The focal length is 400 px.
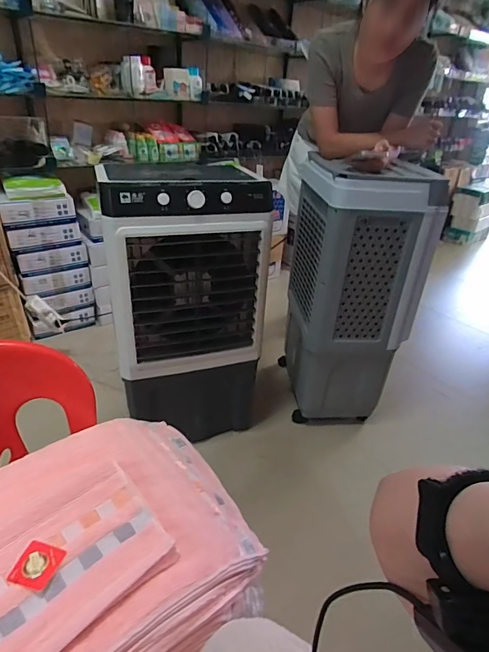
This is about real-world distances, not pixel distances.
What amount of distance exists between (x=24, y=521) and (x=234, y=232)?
29.54 inches

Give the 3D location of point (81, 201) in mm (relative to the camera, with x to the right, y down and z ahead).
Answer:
(-738, -568, 1854)

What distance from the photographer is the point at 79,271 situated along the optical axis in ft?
6.026

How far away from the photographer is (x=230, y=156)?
6.930 feet

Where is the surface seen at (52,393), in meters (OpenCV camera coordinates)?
(-0.336, 0.118, 0.718)

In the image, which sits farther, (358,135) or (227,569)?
(358,135)

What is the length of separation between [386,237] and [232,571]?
88.6 cm

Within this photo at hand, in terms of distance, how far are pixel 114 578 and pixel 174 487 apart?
161 mm

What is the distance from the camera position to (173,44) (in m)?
1.883

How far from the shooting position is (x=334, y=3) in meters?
2.132

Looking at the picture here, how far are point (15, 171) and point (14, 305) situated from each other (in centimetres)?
55.4

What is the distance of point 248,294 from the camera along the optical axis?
1157 millimetres

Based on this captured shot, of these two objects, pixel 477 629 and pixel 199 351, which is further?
pixel 199 351

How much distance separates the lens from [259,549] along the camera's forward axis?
701 millimetres

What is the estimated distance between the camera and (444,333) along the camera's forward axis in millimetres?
2023

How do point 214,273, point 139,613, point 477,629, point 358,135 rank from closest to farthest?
point 477,629
point 139,613
point 214,273
point 358,135

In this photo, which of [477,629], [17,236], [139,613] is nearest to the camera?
[477,629]

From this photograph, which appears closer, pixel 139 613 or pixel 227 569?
pixel 139 613

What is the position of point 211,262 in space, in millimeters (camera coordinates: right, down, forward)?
(-87, -170, 1093)

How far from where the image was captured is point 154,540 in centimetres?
55.8

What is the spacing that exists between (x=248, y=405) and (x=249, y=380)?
0.362 ft

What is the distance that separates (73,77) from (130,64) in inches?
9.82

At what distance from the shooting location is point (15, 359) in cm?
68.0
